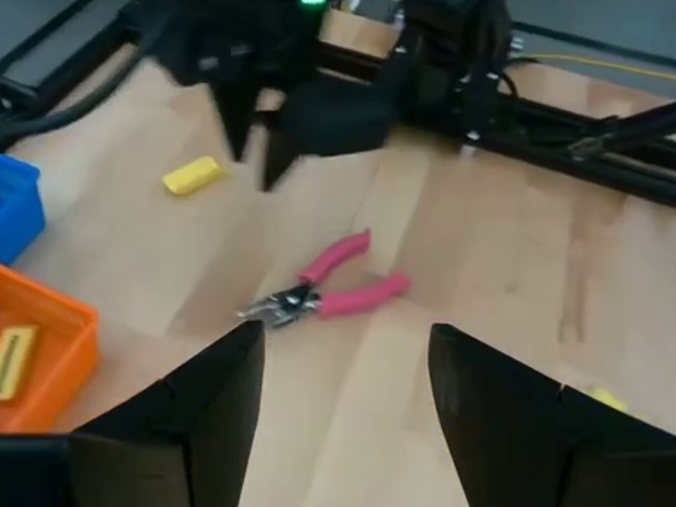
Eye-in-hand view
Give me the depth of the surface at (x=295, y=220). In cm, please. 43.2 cm
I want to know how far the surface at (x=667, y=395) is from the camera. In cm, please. 37.3 cm
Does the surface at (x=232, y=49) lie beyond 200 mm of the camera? Yes
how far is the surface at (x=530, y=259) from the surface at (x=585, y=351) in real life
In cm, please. 8.9 cm
